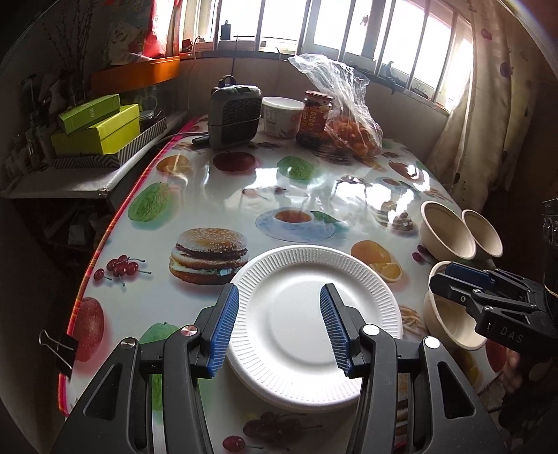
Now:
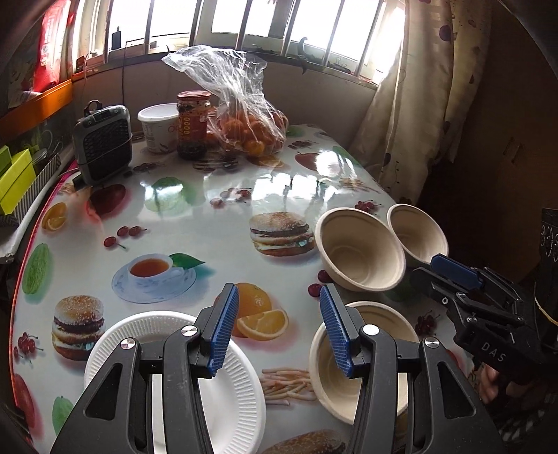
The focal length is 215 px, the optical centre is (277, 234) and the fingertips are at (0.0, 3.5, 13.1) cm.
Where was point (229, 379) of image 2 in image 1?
[373, 299]
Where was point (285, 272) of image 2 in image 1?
[397, 240]
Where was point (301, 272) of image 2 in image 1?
[407, 242]
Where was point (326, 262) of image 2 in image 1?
[431, 235]
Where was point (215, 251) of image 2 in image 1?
[346, 215]
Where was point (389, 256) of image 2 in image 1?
[463, 244]
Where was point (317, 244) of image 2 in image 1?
[416, 226]
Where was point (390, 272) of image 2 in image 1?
[464, 255]
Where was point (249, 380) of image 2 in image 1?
[390, 300]
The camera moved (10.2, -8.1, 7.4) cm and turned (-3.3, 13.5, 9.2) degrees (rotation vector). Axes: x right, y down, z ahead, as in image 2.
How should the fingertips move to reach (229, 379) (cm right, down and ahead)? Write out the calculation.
In image 1: (373, 299)
Lens distortion: too large to triangulate
Estimated depth ≈ 15.3 cm
Right of the camera ≈ -4.2 cm
Down from the camera ≈ 12.7 cm
From the fingertips = (right, down, depth) - fingertips = (-4.2, 12.7, 15.3) - (0.0, 3.5, 13.1) = (-4.2, 9.2, 2.2) cm
If I closed now, would that point be between the fingertips? no
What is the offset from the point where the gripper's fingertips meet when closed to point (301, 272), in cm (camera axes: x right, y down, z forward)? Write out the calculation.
In image 1: (407, 242)
Lens distortion: large, but it mostly cancels out here
With the camera's turn undone = (407, 242) rotated by (3.3, -13.5, -9.2) degrees = (345, 214)
Shift in y = 214 - 272 = -58 px
Pixels from centre = 214 - 234 = -20 px
Depth = (focal length × move down - pixels from centre × move ahead) / shift = (215 × (-8.1) - (-20) × 7.4) / (-58) = (-1741.5 - (-148)) / (-58) = -1593.5 / (-58) = 27.5 cm
Right of the camera = (x - centre x) × depth / focal length = (301 - 277) × 27.5 / 215 = 3.1 cm
Down from the camera = (y - centre y) × depth / focal length = (272 - 234) × 27.5 / 215 = 4.9 cm
From the fingertips = (right, down, depth) - fingertips = (3.1, 4.9, 27.5) - (0.0, 3.5, 13.1) = (3.1, 1.4, 14.4) cm
If I closed now, would that point be between the fingertips? no
